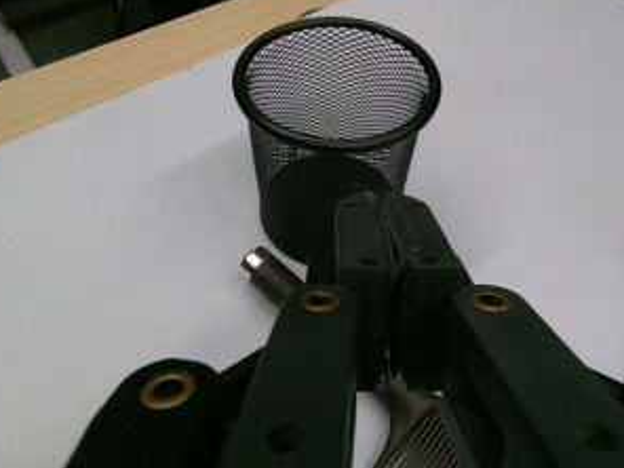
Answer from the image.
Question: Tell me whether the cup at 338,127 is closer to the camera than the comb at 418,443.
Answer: Nope.

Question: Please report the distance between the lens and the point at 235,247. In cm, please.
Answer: 26.3 cm.

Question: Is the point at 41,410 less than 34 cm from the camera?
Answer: Yep.

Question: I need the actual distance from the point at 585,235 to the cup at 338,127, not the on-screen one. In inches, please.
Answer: 6.5 in.

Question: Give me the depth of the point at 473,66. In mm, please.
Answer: 356 mm.

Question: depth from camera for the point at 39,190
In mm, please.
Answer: 287 mm.

